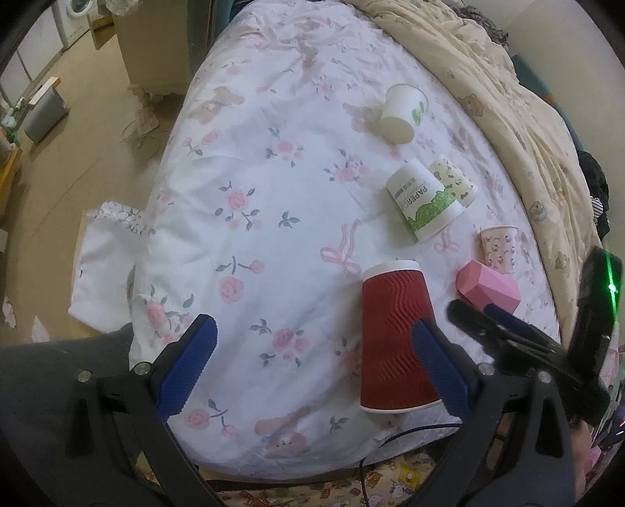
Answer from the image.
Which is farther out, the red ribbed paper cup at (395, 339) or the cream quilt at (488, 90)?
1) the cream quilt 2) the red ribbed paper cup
1
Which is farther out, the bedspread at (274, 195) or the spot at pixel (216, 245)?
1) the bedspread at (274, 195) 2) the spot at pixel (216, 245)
1
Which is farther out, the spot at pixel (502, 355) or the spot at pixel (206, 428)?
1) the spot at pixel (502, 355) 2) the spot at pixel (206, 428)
2
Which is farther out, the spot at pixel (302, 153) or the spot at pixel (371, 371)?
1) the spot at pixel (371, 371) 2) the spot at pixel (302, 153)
2
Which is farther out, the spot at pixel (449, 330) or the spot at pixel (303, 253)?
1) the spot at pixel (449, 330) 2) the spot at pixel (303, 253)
1
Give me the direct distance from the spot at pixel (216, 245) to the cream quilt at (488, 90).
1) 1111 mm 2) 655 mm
2
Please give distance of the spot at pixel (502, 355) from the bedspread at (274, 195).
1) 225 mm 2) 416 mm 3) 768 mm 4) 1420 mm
1
